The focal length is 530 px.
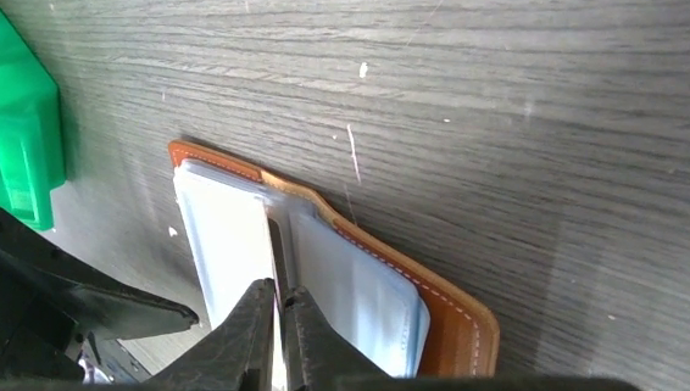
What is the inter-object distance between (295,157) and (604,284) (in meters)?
0.10

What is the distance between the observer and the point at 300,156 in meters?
0.17

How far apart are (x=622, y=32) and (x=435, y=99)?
4.0cm

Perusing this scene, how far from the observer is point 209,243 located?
214mm

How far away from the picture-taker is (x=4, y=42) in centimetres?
29.8

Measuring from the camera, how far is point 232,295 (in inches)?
8.68

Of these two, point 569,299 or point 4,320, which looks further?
point 4,320

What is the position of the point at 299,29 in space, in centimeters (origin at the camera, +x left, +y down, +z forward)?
(1.3, -4.5, 14.8)

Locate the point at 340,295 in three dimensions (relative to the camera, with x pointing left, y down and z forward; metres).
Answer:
(0.002, 0.032, 0.167)

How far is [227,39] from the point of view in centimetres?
17.1

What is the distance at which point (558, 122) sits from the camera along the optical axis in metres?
0.11

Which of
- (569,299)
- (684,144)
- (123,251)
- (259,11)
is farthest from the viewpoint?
(123,251)

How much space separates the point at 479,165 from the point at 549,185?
1.6 centimetres

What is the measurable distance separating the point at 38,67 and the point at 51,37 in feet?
0.12

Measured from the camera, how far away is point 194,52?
0.19m

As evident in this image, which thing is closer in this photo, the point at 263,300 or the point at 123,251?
the point at 263,300

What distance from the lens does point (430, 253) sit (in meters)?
0.15

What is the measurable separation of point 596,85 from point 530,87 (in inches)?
0.48

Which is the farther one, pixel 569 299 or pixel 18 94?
pixel 18 94

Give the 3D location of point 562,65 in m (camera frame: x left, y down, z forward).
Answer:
(-0.040, -0.024, 0.104)

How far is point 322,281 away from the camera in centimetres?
17.2

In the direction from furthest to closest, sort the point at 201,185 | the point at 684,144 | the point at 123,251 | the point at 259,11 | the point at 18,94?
the point at 123,251 > the point at 18,94 > the point at 201,185 > the point at 259,11 > the point at 684,144

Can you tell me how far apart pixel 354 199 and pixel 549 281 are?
0.195ft
